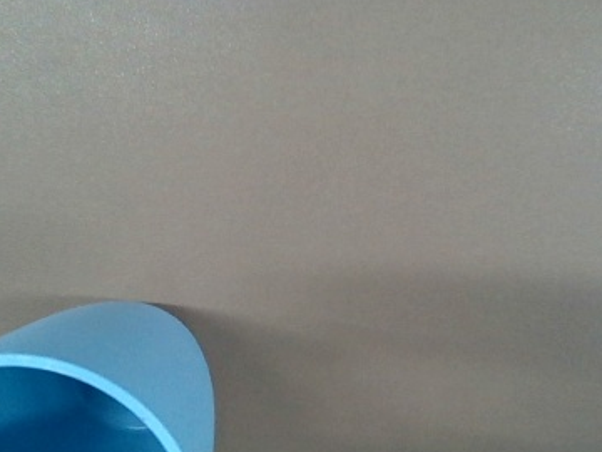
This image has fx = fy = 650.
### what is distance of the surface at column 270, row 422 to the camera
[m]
0.247

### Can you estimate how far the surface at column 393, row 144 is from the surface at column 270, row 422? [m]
0.115

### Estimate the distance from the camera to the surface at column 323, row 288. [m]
0.241

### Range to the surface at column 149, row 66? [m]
0.232

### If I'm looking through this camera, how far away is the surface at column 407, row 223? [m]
0.239

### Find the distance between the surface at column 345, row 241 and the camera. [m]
0.240

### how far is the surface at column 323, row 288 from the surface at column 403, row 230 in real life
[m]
0.037

